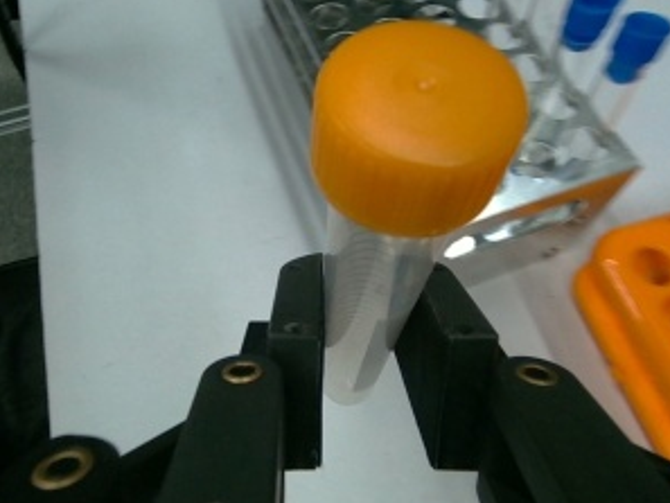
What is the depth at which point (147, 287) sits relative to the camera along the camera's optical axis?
263 mm

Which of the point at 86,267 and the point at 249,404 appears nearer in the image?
the point at 249,404

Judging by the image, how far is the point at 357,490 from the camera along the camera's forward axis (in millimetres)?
215

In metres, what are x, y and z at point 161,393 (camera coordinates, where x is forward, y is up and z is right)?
(0.237, -0.070, -0.086)

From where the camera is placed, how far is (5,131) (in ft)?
3.82

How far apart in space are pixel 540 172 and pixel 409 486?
14.5 centimetres

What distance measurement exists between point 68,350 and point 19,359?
0.15m

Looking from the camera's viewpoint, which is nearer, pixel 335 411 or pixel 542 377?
pixel 542 377

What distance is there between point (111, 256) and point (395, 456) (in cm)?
18.5

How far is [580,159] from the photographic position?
204 mm

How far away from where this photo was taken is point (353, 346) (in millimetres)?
87

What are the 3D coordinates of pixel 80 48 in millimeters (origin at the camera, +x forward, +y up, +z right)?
(349, 148, -186)

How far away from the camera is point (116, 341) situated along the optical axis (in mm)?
249

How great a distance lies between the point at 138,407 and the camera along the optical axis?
0.23 meters

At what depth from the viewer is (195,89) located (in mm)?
328

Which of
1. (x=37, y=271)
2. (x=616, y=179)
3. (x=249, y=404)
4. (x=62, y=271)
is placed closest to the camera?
(x=249, y=404)

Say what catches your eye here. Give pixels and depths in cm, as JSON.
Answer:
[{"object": "orange cap", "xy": [420, 136], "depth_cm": 4.0}]

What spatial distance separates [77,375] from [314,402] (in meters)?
0.21
